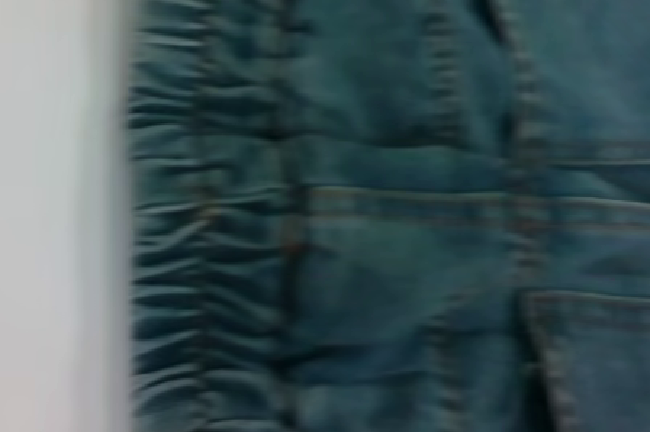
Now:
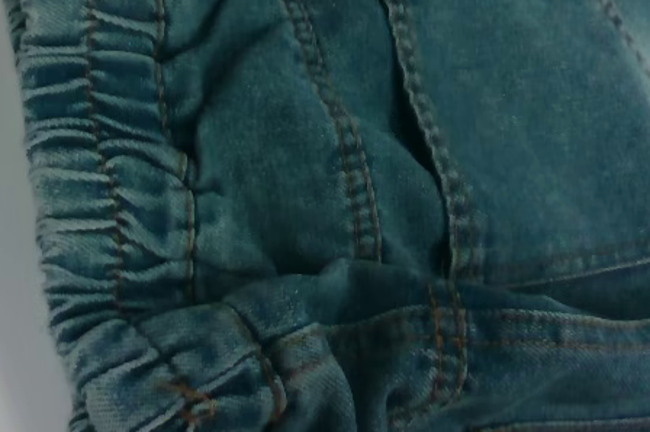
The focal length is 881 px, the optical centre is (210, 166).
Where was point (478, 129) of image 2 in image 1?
[544, 21]
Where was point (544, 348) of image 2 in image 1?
[595, 214]
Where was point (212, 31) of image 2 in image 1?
out of view
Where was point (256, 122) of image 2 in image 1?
out of view
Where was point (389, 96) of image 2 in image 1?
out of view
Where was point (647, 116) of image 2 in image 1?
out of view
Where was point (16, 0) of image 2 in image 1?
out of view
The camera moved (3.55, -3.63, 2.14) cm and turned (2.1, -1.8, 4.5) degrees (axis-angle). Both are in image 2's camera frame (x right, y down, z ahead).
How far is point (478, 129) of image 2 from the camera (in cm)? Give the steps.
Match in image 1: (544, 21)
Lens distortion: small
Without the rotation = (544, 21) rotated by (-2.1, 1.8, -4.5) degrees = (563, 25)
Disparity in y = 25 − 129 = -104 px
Pixels from centre = 25 − 166 = -141 px
Depth = (focal length × move down − pixels from centre × move ahead) ÷ disparity = (881 × (-3.63) − (-141) × 2.14) ÷ (-104) = (-3198.03 − (-301.74)) ÷ (-104) = -2896.29 ÷ (-104) = 27.8 cm
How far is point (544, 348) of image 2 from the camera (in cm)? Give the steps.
Match in image 1: (595, 214)
Lens distortion: small
Without the rotation = (595, 214) rotated by (-2.1, 1.8, -4.5) degrees = (633, 215)
Disparity in y = 215 − 348 = -133 px
Pixels from centre = 215 − 166 = 49 px
Depth = (focal length × move down − pixels from centre × move ahead) ÷ disparity = (881 × (-3.63) − 49 × 2.14) ÷ (-133) = (-3198.03 − 104.86) ÷ (-133) = -3302.89 ÷ (-133) = 24.8 cm
